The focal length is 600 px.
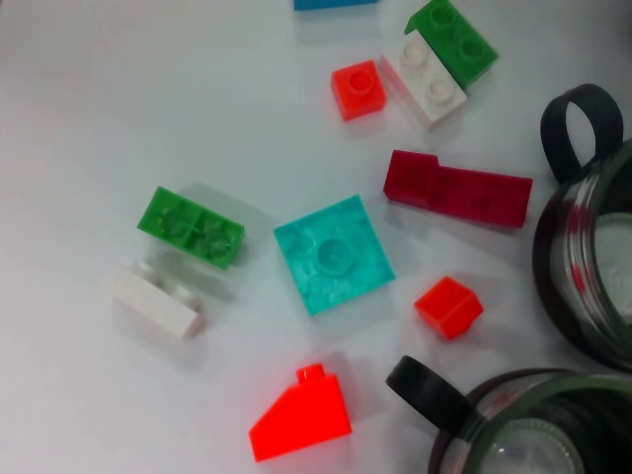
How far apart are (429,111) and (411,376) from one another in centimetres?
9.4

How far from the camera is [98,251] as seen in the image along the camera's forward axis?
202 mm

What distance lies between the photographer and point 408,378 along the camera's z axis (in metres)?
0.177

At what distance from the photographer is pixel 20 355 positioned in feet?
0.638

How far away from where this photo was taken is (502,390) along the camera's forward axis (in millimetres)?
174

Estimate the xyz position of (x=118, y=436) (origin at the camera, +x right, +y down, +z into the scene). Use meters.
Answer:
(-0.065, 0.062, 0.192)

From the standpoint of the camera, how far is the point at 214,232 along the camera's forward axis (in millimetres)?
197

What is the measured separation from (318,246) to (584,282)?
81 millimetres

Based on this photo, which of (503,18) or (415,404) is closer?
(415,404)

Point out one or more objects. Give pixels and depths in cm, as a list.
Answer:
- red sloped wedge (301, 416): 18.5 cm
- translucent teal square plate (333, 254): 19.7 cm
- green brick (190, 226): 19.6 cm
- small red cube (449, 305): 19.4 cm
- dark red bar (456, 187): 20.4 cm

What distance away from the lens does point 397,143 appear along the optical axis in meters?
0.215

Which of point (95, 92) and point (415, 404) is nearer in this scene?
point (415, 404)

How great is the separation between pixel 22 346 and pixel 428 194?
0.142m

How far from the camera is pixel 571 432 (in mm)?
181

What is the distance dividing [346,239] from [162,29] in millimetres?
102

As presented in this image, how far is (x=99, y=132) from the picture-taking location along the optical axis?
8.23 inches

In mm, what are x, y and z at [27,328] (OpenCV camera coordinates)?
(-96, 29, 196)

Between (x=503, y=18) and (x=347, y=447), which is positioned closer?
(x=347, y=447)
